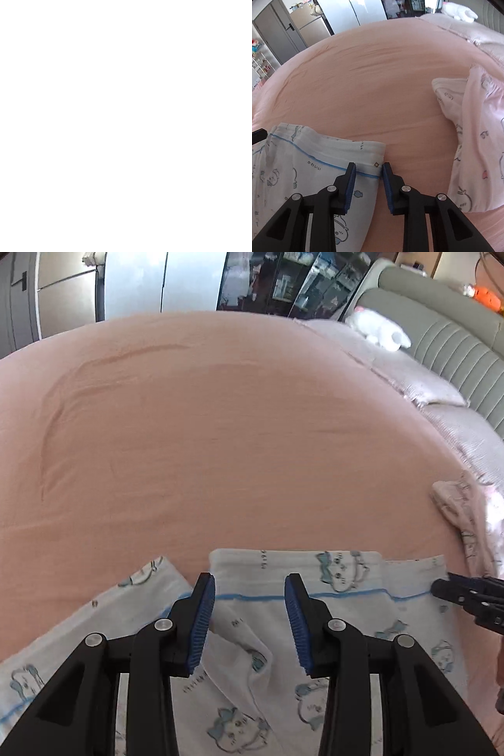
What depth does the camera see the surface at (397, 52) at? 10.1 inches.
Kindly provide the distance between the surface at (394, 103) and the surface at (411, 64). 4.6 inches.
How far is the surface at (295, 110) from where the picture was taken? 8.7 inches.
